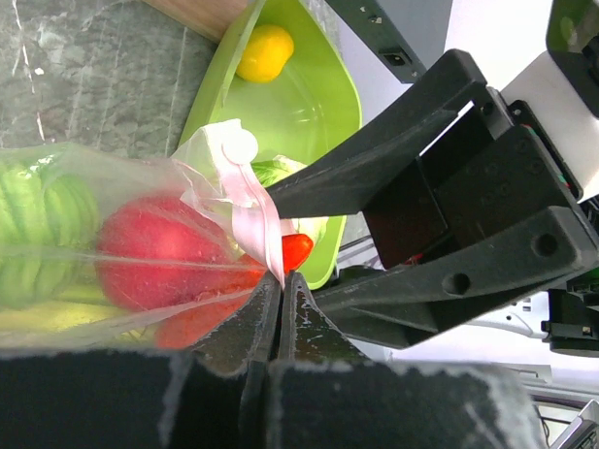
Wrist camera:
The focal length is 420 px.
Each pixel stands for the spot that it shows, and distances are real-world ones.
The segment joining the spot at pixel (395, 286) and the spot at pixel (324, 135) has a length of 57 centimetres.
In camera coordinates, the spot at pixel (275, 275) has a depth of 13 centimetres.
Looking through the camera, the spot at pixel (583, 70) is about 15 centimetres away.
